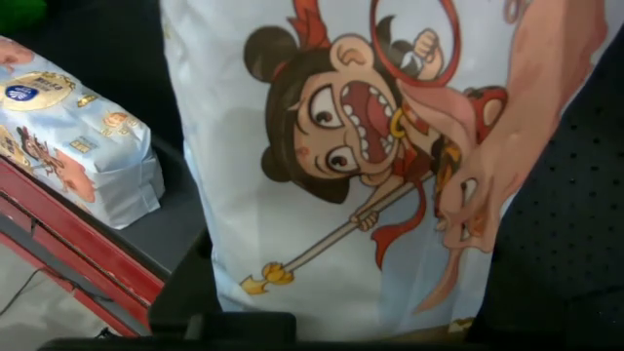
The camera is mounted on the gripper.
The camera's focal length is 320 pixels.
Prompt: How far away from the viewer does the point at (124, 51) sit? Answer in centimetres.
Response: 48.9cm

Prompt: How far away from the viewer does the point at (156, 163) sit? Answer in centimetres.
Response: 30.2cm

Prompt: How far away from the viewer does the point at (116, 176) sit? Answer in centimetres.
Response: 27.5cm

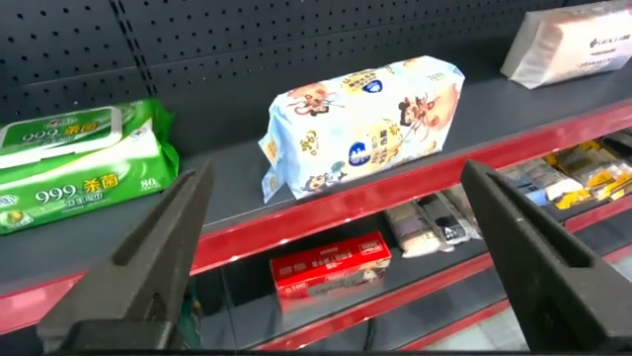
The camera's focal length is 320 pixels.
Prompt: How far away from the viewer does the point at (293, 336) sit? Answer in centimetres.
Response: 67.7cm

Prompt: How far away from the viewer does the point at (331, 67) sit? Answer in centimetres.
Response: 58.4cm

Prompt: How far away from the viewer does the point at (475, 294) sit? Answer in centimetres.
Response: 111.7cm

